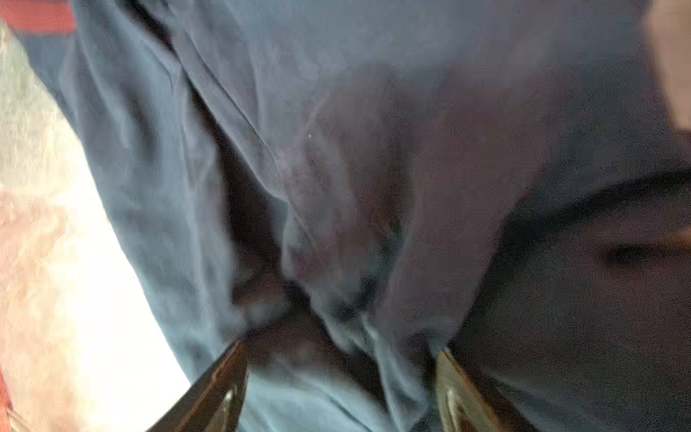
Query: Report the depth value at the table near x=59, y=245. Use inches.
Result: 9.8 inches
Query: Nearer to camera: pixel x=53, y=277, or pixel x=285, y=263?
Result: pixel x=285, y=263
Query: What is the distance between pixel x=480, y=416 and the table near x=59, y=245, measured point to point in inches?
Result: 14.9 inches
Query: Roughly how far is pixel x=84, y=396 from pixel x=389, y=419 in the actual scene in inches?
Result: 15.4 inches
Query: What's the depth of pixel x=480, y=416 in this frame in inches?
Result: 2.7 inches
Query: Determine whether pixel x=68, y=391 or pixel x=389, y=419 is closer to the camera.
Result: pixel x=389, y=419
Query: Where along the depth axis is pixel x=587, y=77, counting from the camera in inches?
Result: 3.0 inches
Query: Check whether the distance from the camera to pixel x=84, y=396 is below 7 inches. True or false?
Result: false
